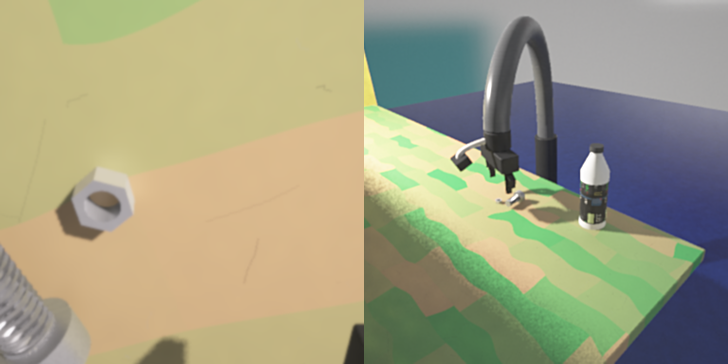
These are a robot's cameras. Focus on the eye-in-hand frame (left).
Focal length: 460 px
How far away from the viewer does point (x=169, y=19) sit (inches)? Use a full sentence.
In this image, the depth of point (x=169, y=19) is roughly 4.6 in.
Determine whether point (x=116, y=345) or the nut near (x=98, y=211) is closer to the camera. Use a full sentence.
In the depth comparison of point (x=116, y=345) and the nut near (x=98, y=211), the closer one is the nut near (x=98, y=211).
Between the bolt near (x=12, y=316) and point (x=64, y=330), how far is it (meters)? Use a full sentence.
The distance from point (x=64, y=330) to the bolt near (x=12, y=316) is 0.017 m.
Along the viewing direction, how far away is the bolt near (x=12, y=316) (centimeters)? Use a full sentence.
The distance between the lens and the bolt near (x=12, y=316) is 13.5 cm.
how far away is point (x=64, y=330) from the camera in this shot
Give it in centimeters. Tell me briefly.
The camera sees point (x=64, y=330) at a depth of 14.3 cm.
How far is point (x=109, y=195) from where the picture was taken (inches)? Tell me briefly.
Measured from the camera, point (x=109, y=195) is 5.6 in away.
